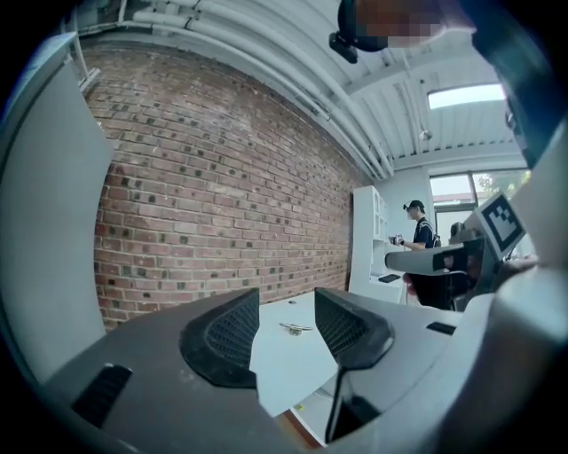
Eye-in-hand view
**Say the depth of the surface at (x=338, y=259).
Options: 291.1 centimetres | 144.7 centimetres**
144.7 centimetres

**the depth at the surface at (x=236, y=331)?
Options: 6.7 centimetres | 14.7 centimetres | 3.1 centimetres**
6.7 centimetres

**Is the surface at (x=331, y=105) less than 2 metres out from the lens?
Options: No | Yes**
Yes

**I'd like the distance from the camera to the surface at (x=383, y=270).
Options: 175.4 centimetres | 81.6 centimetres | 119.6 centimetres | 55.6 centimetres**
175.4 centimetres

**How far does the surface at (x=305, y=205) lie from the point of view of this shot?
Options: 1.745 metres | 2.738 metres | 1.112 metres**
1.112 metres

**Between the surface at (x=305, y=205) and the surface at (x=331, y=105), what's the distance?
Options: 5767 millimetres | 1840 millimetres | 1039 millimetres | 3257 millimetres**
1039 millimetres

